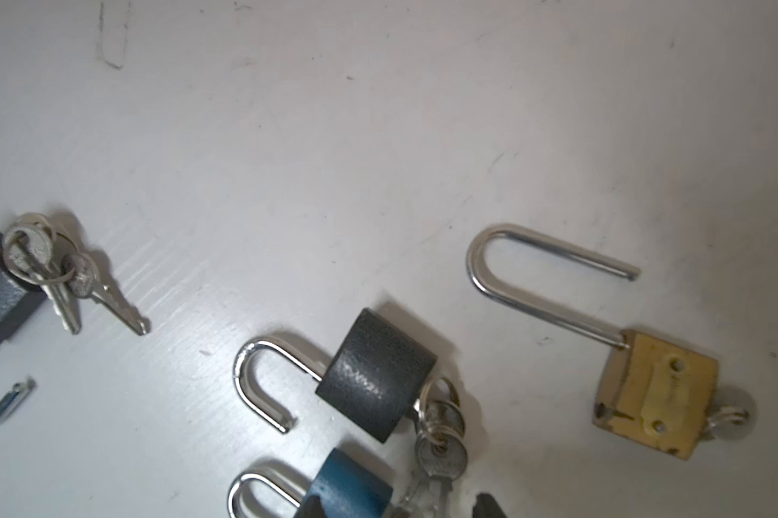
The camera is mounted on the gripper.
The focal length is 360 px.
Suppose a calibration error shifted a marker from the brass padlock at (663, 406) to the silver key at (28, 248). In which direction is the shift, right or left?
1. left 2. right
1
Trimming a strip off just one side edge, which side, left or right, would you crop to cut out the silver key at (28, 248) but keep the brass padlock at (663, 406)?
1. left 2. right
1
